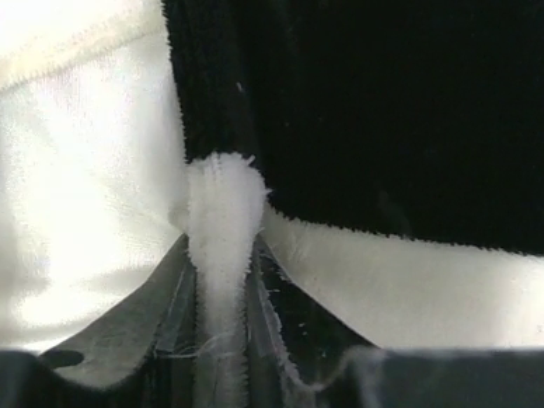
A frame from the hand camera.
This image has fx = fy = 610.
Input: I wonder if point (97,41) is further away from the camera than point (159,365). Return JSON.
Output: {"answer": true}
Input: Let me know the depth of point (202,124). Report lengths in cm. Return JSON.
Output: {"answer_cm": 11}
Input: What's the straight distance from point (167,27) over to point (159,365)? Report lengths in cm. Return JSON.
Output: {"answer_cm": 7}
